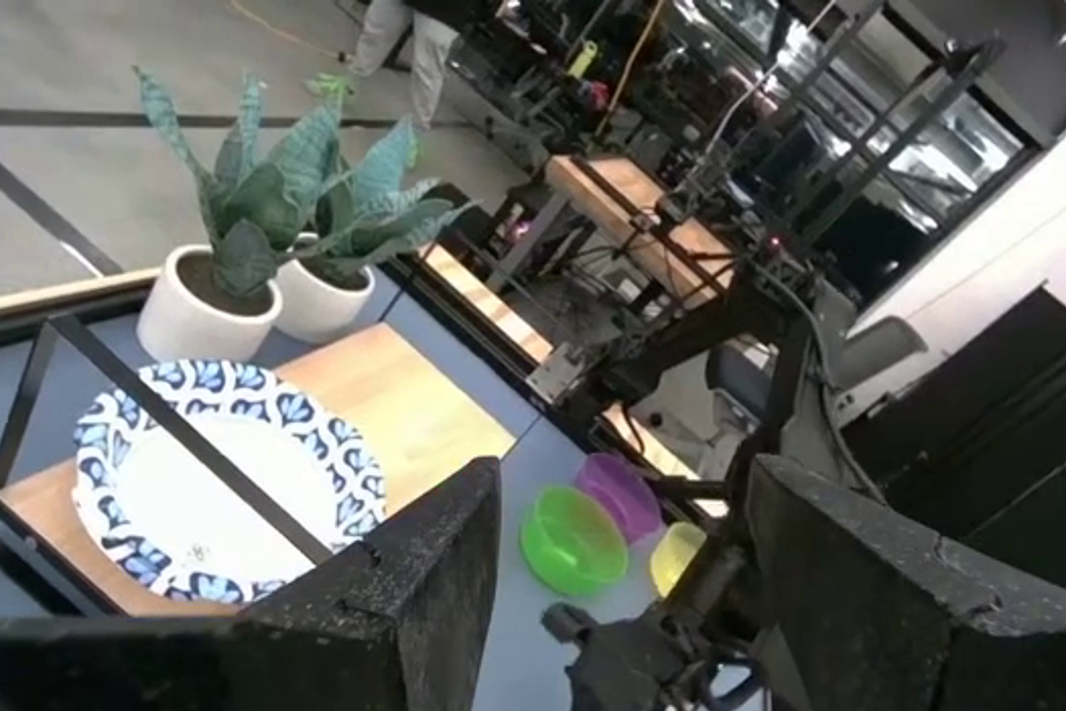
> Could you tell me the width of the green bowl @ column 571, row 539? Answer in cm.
11.1
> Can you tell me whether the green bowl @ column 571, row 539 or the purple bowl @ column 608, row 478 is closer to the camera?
green bowl
